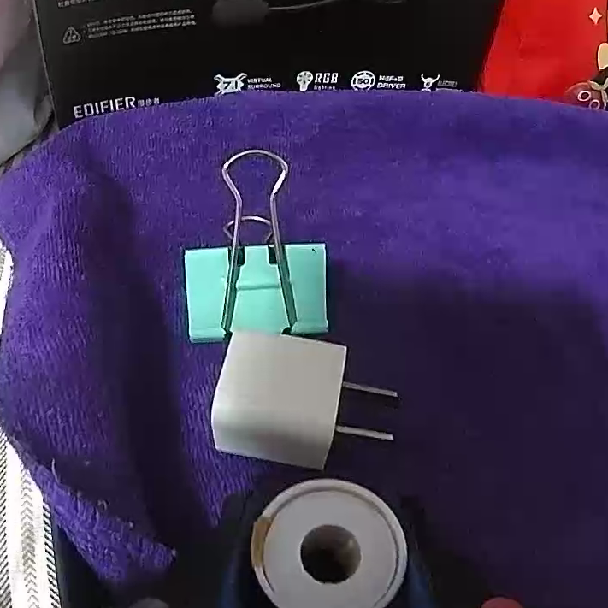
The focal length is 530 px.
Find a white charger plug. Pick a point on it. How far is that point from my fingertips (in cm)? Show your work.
Where the fingertips would meet: at (322, 514), depth ≈ 13.1 cm
White charger plug: at (277, 401), depth ≈ 11.7 cm
Forward = object depth − fingertip depth = 11.7 − 13.1 = -1.4 cm
Right of the fingertips ≈ -1.0 cm
Down from the fingertips ≈ -3.0 cm
Distance = √(forward² + right² + down²) = √((-1.4)² + (-1.0)² + (-3.0)²) = 3.5 cm
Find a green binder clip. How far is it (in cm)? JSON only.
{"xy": [257, 290], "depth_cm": 14.8}
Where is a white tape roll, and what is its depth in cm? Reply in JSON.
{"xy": [330, 552], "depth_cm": 10.5}
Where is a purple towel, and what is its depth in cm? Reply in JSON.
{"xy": [504, 315], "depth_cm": 17.1}
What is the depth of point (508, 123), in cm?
19.7
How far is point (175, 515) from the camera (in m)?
0.12
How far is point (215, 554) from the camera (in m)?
0.09
